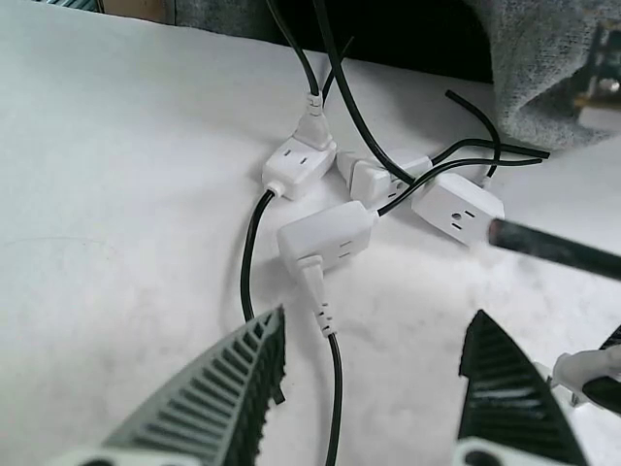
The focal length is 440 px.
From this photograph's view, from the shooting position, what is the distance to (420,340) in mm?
228

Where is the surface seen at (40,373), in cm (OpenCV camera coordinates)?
(-11.9, 6.1, 19.3)

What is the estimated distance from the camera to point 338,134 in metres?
0.33

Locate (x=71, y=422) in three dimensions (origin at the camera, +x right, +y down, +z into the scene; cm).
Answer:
(-9.9, 7.8, 18.2)

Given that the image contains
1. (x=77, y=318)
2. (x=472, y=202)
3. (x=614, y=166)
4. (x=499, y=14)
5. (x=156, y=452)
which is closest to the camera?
(x=156, y=452)

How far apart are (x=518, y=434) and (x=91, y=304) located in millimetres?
198

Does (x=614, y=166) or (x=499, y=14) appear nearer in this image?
(x=499, y=14)

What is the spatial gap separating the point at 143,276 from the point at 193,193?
64mm

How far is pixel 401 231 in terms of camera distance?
0.28 metres

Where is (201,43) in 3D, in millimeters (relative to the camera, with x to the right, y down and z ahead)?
(-96, -168, 386)

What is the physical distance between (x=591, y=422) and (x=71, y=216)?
293mm

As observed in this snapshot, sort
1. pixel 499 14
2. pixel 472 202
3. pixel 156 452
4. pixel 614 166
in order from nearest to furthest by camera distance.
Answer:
pixel 156 452 → pixel 472 202 → pixel 499 14 → pixel 614 166

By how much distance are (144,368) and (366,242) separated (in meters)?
0.13

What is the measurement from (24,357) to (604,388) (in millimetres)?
239

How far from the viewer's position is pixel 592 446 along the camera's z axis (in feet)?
0.68

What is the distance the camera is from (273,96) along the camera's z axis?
350 mm

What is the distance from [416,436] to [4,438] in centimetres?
17.3

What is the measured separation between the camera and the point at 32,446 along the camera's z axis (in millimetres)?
175

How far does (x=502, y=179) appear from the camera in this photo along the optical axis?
1.062 ft

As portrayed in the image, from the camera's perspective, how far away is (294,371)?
20.9 cm

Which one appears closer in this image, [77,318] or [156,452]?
[156,452]

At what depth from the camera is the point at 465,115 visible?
37.2 cm

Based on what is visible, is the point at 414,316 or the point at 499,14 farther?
the point at 499,14
